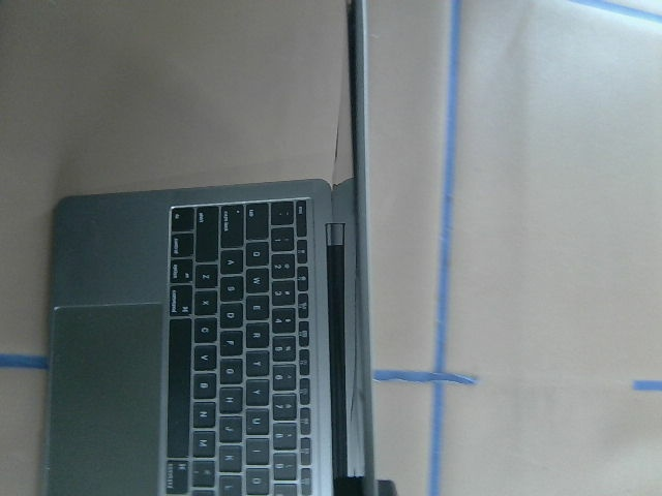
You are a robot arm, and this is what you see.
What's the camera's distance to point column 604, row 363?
About 46.1 cm
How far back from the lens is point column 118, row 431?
About 34.6 cm
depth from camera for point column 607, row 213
About 48.6 cm
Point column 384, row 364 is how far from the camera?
About 41.5 cm
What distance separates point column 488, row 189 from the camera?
About 46.0 cm
